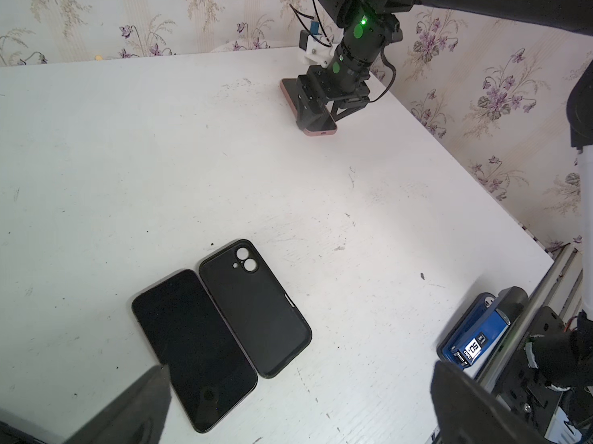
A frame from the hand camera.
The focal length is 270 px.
How wide do my fingers need to spread to hold the empty black case at (257,308)? No need to be exact. Answer: 8 cm
Guess how far the white desk at (69,154) is from the lens. No need to be exact. Answer: 36 cm
Any idea how far the bare black phone at (194,350) is from the empty black case at (257,308)? No need to be exact. Answer: 8 cm
